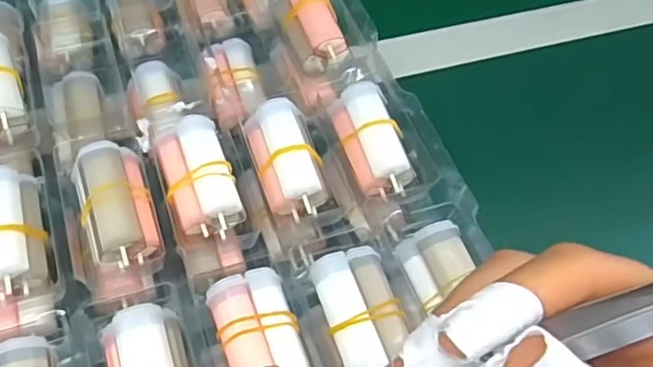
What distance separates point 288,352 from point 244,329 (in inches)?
0.89

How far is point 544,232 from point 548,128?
0.202 m

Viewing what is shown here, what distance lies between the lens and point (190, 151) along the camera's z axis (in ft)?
1.016

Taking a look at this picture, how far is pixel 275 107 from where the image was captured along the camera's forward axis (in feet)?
1.089

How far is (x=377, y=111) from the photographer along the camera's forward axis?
0.340 metres

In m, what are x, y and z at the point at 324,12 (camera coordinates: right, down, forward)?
(-0.002, -0.110, 0.374)

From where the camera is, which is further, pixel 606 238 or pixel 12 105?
pixel 606 238

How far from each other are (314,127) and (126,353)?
0.194 metres

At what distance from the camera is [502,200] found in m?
1.208

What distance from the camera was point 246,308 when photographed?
26.8 centimetres

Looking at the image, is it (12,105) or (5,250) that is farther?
(12,105)

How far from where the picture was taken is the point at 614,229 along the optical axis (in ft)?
3.500

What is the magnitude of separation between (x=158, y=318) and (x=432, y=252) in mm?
138

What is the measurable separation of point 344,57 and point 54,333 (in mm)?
239

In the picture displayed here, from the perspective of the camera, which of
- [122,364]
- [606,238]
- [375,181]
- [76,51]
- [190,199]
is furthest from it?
[606,238]

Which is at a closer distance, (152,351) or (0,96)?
(152,351)

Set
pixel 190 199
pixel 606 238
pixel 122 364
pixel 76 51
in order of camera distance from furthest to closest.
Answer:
pixel 606 238 > pixel 76 51 > pixel 190 199 > pixel 122 364

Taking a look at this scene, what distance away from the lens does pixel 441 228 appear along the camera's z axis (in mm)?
307

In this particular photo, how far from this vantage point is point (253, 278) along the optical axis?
27.8 centimetres

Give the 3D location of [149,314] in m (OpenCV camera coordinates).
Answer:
(-0.083, 0.061, 0.266)

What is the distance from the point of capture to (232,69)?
0.387 metres

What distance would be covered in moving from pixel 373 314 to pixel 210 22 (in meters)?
0.252

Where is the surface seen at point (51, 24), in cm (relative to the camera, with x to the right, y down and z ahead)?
(-19.2, -11.1, 38.7)
